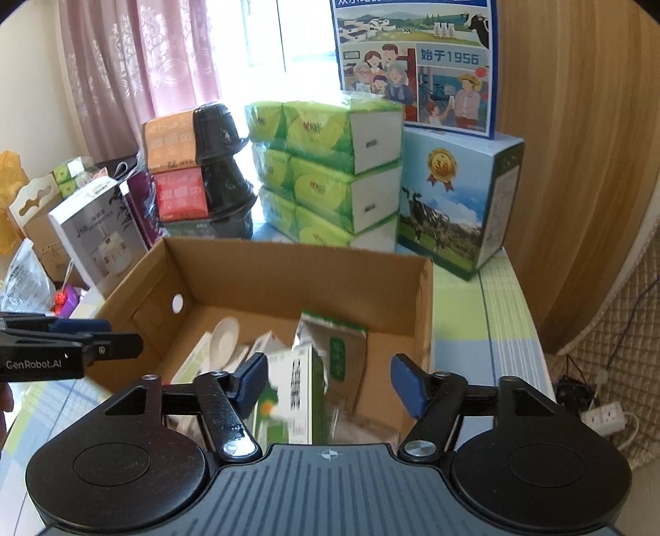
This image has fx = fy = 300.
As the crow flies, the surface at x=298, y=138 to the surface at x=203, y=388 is thirty-seven centimetres.
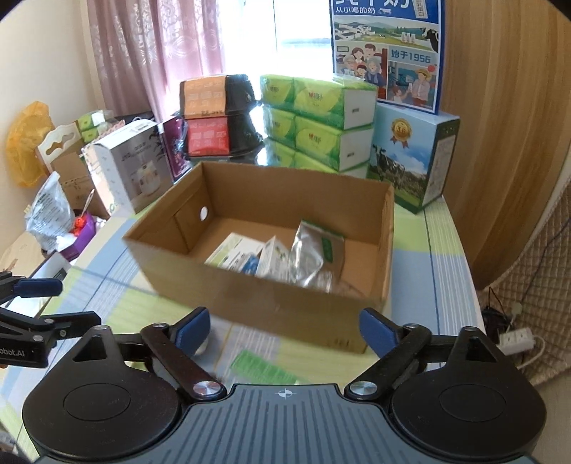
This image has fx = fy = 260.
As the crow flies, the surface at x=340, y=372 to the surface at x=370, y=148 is forty-one centimetres.
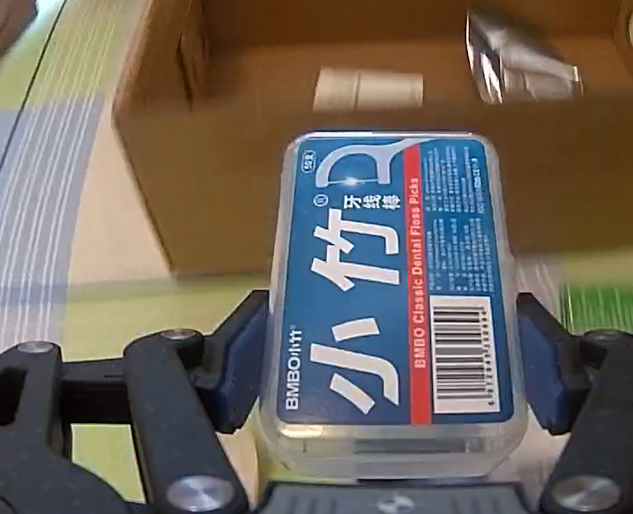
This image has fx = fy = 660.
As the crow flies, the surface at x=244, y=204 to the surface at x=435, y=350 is twenty centimetres.
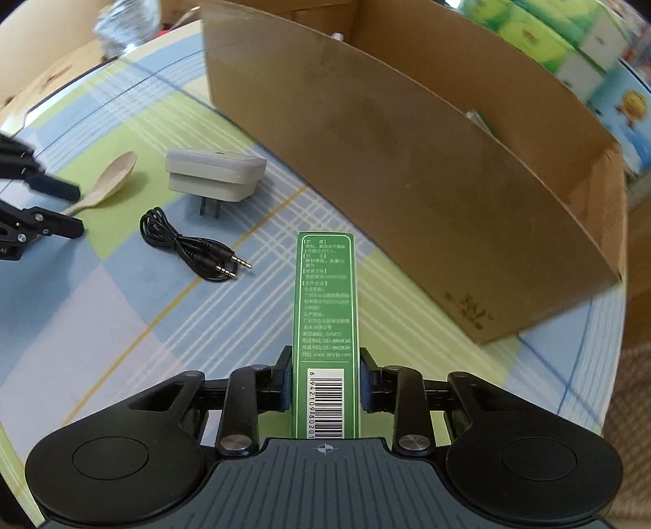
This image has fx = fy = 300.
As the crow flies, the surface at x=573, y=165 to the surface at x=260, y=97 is thirty centimetres.
